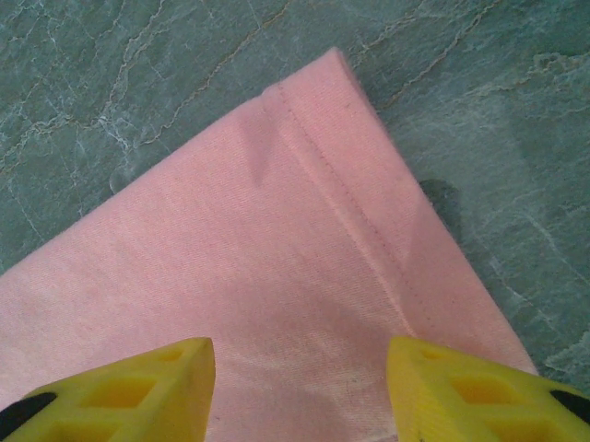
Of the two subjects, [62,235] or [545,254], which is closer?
[545,254]

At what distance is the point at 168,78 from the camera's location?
0.13 m

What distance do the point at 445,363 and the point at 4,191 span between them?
0.18m

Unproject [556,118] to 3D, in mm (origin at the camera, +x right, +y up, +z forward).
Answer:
(68, 27, 95)

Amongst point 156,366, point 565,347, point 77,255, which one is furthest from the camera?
point 77,255

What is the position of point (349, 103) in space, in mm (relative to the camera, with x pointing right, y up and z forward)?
(13, 29, 92)

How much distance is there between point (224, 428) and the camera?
11.5 cm

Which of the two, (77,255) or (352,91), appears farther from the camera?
(77,255)

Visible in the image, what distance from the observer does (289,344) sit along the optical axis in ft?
0.35

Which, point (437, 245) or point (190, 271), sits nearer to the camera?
point (437, 245)

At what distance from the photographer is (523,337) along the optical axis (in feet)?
0.32

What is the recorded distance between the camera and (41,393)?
0.06 meters

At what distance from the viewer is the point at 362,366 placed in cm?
10.2

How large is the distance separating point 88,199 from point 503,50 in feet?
0.49

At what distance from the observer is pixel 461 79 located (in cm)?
10.1

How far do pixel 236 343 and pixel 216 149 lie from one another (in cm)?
5.9

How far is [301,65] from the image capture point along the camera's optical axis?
0.373 feet

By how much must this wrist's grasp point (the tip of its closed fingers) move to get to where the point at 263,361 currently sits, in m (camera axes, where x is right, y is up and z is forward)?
(-0.011, -0.008, 0.015)

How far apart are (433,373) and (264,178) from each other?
0.211 ft

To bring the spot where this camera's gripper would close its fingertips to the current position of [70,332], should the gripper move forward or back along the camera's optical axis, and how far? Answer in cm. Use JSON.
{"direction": "forward", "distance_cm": 3.3}

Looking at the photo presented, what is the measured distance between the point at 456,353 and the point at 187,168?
0.287ft

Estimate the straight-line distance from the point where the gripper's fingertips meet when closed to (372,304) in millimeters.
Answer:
24

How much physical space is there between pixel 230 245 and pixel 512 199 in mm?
81

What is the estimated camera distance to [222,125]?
10.5cm

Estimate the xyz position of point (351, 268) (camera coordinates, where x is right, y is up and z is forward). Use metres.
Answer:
(0.015, -0.014, 0.100)

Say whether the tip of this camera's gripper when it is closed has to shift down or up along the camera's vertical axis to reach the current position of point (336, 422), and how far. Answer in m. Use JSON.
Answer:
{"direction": "down", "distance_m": 0.025}

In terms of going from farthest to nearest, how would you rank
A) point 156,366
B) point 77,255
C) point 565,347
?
point 77,255 > point 565,347 > point 156,366
